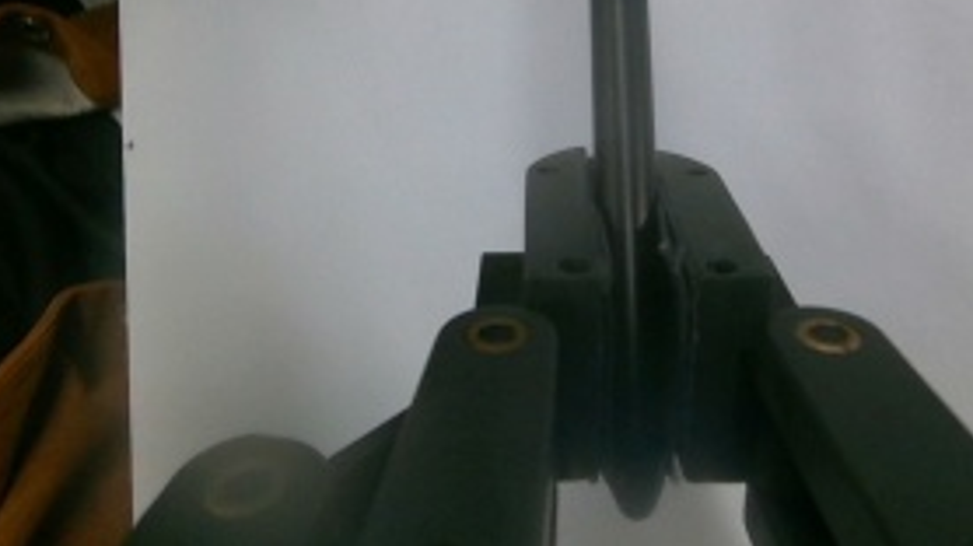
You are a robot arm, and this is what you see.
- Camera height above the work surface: 15 cm.
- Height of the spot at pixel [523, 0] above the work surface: 0 cm.
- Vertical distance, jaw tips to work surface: 4 cm.
